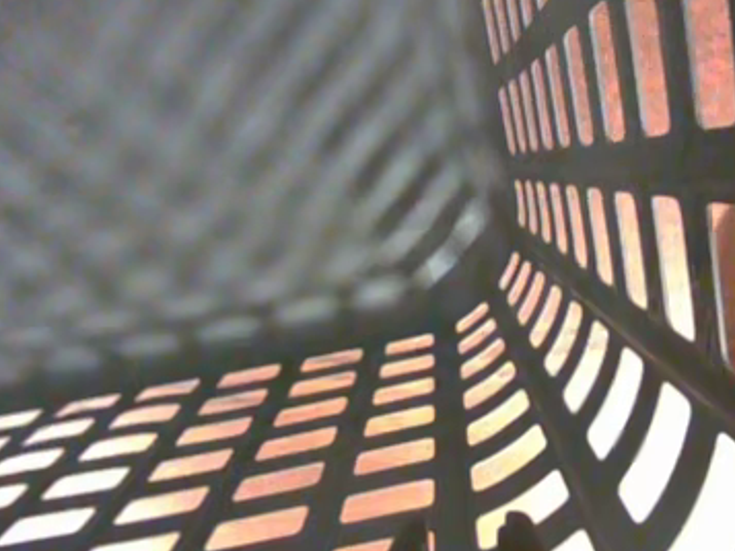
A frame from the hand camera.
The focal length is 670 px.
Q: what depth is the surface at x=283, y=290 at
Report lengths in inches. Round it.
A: 12 in.
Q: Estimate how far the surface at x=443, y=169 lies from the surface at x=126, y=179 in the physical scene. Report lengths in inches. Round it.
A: 5 in.
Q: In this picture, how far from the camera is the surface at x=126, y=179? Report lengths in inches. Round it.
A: 12 in.
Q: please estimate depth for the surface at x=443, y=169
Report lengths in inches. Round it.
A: 11 in.
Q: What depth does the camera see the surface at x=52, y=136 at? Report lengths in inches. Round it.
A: 12 in.
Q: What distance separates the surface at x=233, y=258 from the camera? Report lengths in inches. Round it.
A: 12 in.
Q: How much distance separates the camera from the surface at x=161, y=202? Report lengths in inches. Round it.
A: 12 in.
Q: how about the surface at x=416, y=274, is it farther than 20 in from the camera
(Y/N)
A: N.
